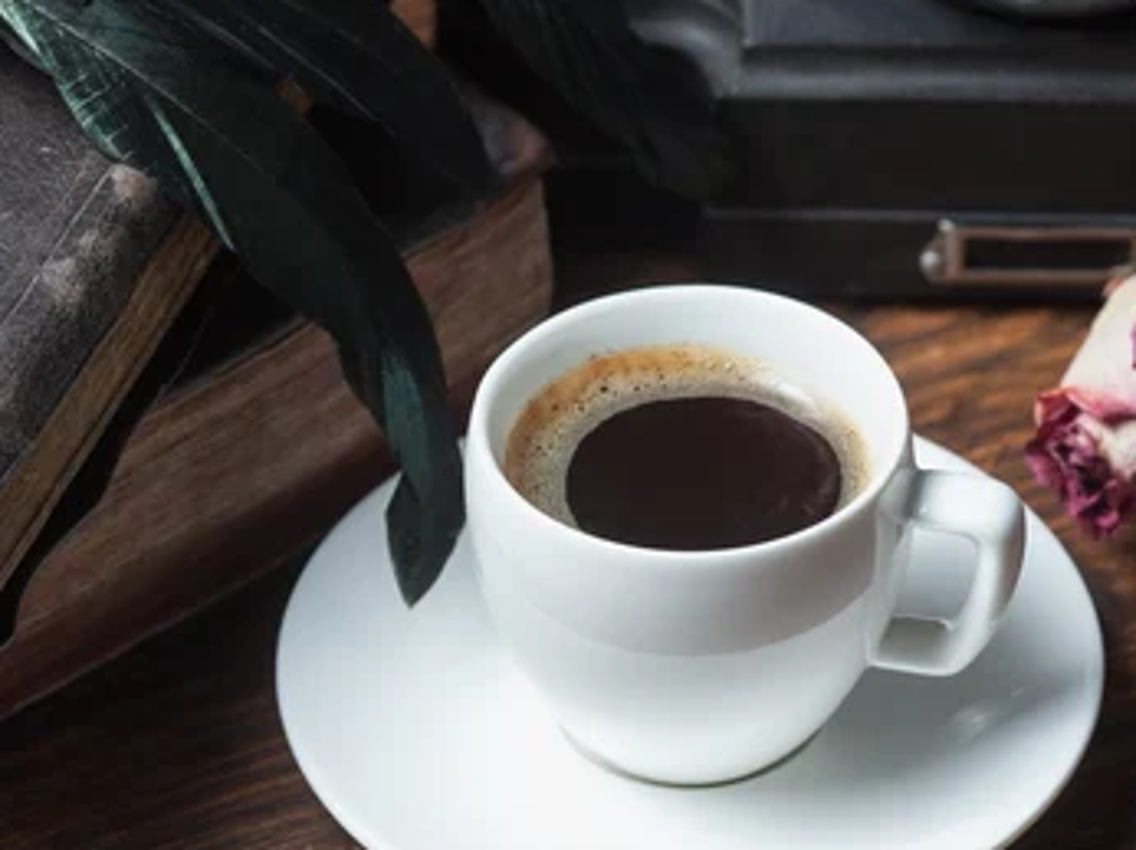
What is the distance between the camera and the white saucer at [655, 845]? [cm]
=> approximately 54.9 cm
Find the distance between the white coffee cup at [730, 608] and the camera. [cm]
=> approximately 52.8 cm
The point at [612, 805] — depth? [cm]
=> approximately 55.7 cm
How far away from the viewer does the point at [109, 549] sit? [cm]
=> approximately 58.7 cm
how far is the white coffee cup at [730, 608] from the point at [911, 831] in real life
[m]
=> approximately 0.045 m
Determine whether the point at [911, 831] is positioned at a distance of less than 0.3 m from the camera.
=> no
